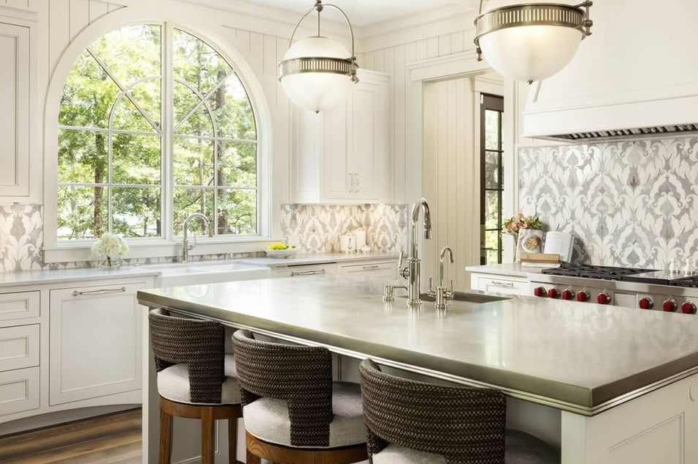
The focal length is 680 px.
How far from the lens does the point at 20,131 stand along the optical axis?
182 inches

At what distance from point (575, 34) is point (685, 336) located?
1038 mm

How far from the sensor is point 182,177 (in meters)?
5.66

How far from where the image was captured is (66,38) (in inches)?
194

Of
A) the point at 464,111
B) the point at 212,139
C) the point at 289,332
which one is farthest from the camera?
the point at 464,111

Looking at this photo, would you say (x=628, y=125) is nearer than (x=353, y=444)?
No

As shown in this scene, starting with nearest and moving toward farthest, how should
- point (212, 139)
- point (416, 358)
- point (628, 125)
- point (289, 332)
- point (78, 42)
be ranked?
point (416, 358) < point (289, 332) < point (628, 125) < point (78, 42) < point (212, 139)

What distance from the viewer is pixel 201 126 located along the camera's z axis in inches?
228

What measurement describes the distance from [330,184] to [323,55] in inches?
129

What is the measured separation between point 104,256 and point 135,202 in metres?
0.59

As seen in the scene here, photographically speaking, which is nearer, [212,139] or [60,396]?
[60,396]

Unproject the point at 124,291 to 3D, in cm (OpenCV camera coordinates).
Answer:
(-151, 40, 465)

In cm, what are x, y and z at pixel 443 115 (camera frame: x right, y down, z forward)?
(98, -120, 693)

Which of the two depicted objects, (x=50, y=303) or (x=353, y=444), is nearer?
(x=353, y=444)

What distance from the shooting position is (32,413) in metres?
4.26

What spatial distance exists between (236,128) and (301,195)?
0.84 meters

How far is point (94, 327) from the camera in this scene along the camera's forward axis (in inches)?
177

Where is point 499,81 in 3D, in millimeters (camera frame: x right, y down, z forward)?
(1597, -1592, 7120)

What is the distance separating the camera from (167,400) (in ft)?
9.24

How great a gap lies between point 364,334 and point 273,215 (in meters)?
4.01

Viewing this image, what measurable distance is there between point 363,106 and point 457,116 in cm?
114

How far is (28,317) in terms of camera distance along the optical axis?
4.23 metres

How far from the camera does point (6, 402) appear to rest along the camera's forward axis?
417 centimetres
